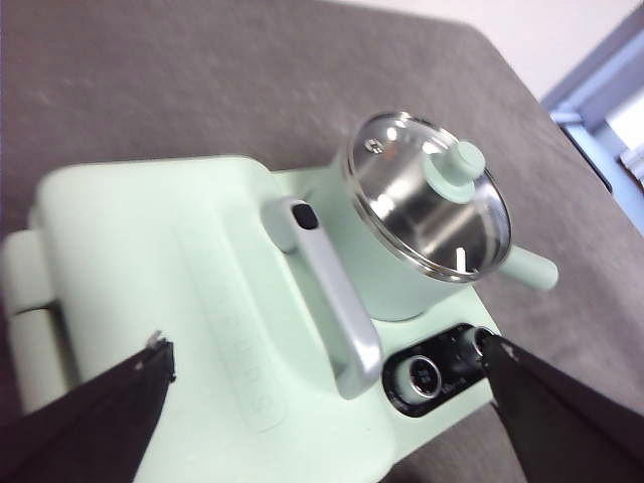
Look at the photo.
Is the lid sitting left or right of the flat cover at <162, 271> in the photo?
right
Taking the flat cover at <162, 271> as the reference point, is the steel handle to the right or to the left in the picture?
right
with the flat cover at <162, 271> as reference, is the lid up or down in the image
up
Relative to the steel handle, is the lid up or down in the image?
up
